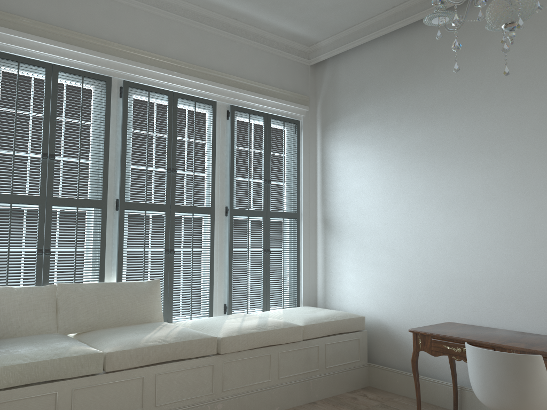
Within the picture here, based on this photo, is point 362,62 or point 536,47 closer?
point 536,47

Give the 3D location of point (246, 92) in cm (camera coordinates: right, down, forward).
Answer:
(-26, -107, 449)

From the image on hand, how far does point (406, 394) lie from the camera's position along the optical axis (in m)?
3.91

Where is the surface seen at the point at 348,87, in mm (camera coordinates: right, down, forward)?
(752, -1175, 4748)

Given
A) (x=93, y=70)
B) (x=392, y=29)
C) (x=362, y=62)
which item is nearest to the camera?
(x=93, y=70)

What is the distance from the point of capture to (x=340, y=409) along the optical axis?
11.8 feet

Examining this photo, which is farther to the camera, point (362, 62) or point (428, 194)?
point (362, 62)

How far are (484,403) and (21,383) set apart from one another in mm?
2449

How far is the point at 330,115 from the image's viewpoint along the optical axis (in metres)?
4.92

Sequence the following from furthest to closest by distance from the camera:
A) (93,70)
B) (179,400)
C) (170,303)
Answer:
(170,303) > (93,70) > (179,400)

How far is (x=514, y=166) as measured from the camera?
344 centimetres

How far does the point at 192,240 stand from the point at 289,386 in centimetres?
142

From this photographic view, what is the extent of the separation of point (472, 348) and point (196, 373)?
1.73 m

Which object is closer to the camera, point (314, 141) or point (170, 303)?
point (170, 303)

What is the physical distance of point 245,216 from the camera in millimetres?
4405

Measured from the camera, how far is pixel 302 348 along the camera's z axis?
375 cm

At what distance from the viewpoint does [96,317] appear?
3.34 meters

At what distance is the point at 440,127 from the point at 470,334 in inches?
67.0

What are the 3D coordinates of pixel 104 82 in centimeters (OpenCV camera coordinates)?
(-132, -96, 370)

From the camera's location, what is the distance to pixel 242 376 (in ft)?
11.1

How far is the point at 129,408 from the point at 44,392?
0.52m

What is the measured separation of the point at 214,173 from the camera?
4220mm

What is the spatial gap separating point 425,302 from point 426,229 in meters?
0.60
